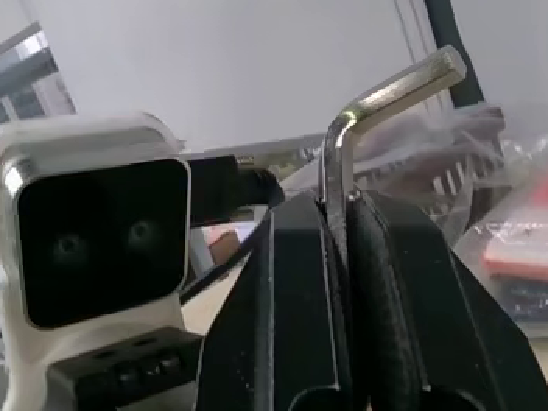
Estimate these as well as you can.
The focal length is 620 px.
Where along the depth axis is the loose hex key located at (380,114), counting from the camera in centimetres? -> 9.1 centimeters
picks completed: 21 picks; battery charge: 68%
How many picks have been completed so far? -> 21 picks
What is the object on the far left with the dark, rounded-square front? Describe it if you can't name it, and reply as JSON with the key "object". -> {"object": "a white device with a glossy black rounded-square panel showing two faint round lenses"}
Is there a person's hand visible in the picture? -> No, there isn't a hand in view.
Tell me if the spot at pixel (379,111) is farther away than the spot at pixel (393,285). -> yes
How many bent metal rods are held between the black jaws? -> There is one bent metal rod between the jaws.
